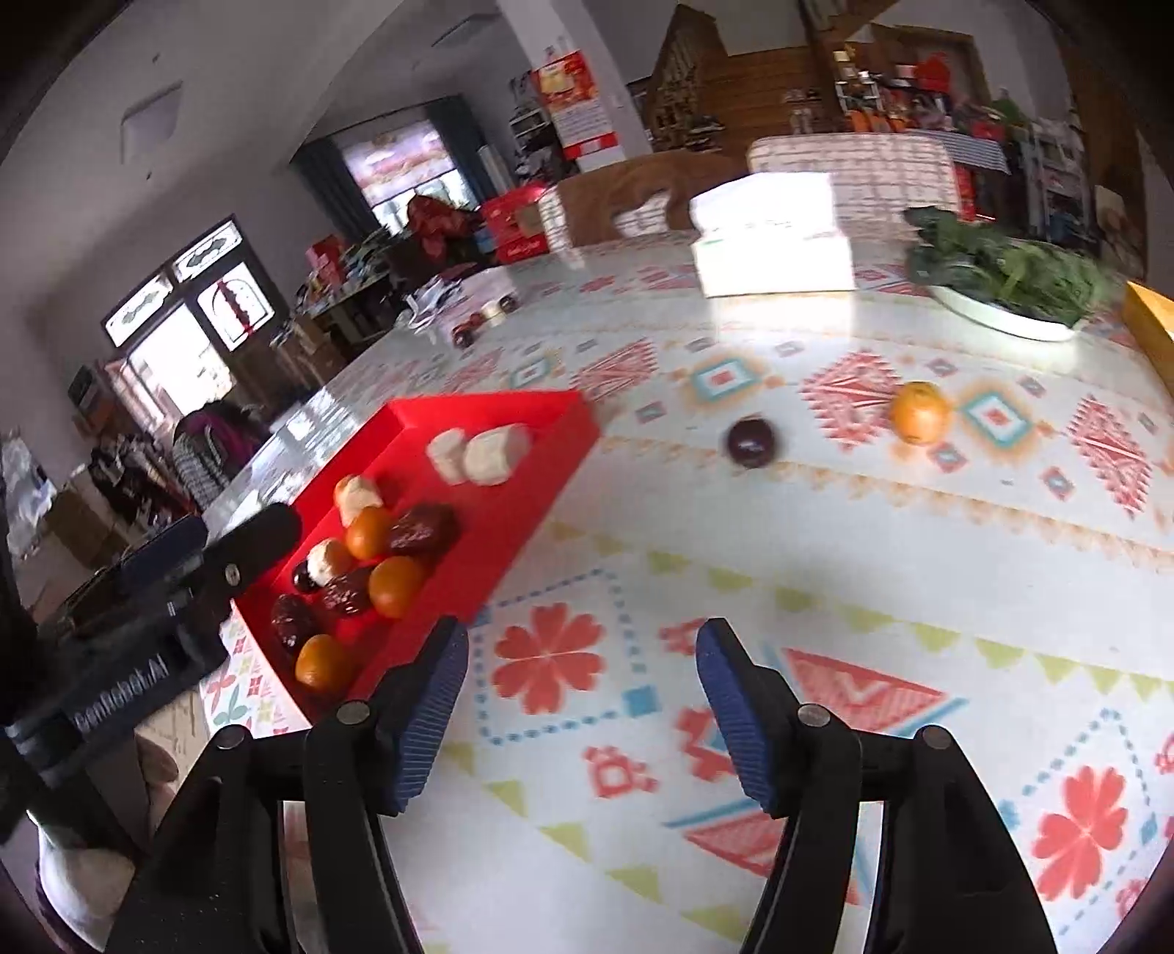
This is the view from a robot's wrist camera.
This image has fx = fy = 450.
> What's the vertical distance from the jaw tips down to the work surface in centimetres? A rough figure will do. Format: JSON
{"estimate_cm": 5}
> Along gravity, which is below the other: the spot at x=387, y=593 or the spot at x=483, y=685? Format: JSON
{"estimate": "spot at x=483, y=685"}
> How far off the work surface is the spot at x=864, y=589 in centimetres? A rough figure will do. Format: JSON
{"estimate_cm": 0}
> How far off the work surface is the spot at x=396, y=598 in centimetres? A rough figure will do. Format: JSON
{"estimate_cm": 2}
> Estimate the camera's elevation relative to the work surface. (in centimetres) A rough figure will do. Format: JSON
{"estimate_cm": 16}
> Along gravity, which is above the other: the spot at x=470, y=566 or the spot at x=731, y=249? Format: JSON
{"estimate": "spot at x=731, y=249"}
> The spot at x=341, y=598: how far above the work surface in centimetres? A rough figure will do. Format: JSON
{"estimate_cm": 2}
